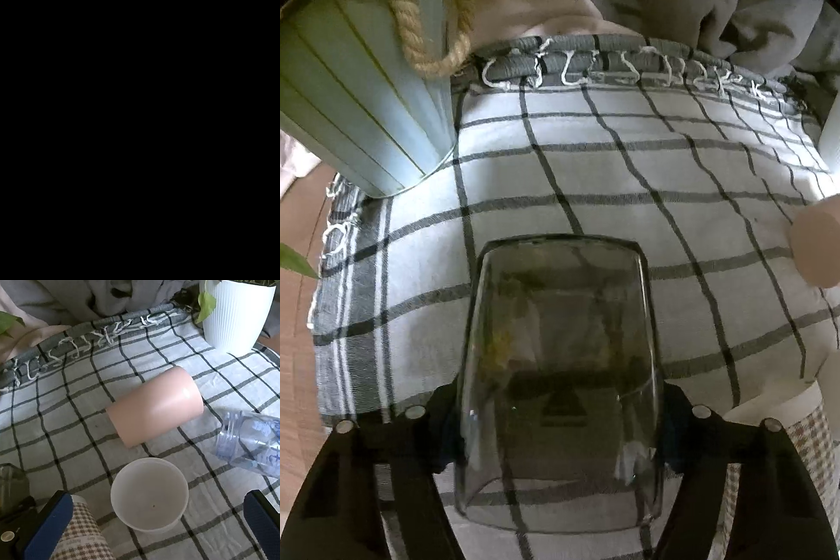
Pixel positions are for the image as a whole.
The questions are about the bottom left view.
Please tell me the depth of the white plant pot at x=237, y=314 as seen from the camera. 0.287 meters
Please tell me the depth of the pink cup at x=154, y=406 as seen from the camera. 0.235 meters
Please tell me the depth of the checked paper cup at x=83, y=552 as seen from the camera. 0.149 meters
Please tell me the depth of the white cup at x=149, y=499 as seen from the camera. 0.169 meters
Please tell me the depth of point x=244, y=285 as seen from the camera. 0.237 meters
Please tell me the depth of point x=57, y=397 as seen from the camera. 0.349 meters
